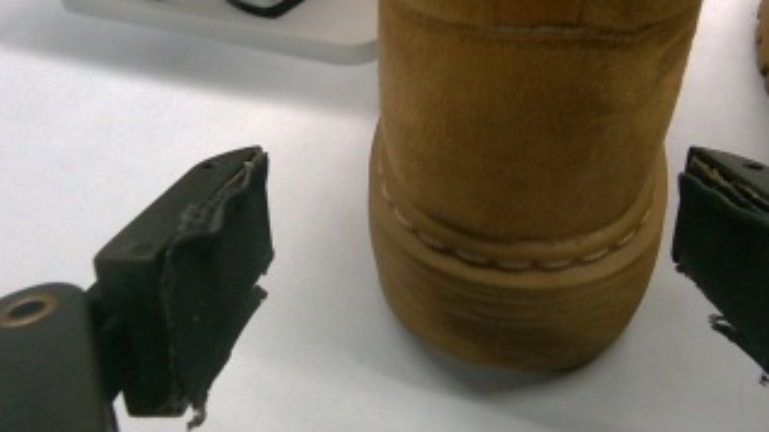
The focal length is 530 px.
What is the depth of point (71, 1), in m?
0.32
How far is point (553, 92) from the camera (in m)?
0.10
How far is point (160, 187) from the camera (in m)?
0.22
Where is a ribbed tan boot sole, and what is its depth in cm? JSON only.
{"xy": [526, 307], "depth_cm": 12.5}
